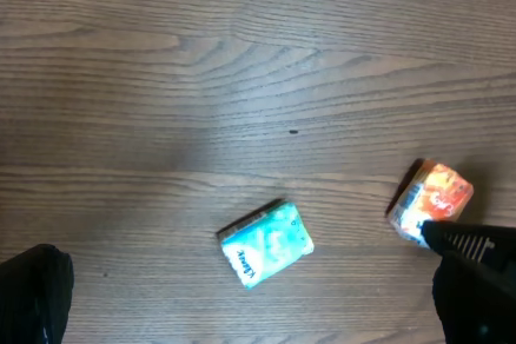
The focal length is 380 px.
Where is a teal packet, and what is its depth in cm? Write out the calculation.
Pixel: (266, 242)
Endpoints: (230, 262), (303, 224)
Size in the image = sqrt((303 - 230)**2 + (262 - 224)**2) = 82 px
Real size ~ 7.3 cm
Depth = focal length * real size / size in the image = 380 * 7.3 / 82 = 33.8 cm
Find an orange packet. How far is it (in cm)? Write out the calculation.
Pixel: (437, 194)
Endpoints: (405, 239), (453, 171)
Size in the image = sqrt((453 - 405)**2 + (239 - 171)**2) = 83 px
Real size ~ 8.0 cm
Depth = focal length * real size / size in the image = 380 * 8.0 / 83 = 36.6 cm
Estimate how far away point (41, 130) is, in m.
0.330
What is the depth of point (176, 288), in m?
0.359
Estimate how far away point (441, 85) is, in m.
0.395
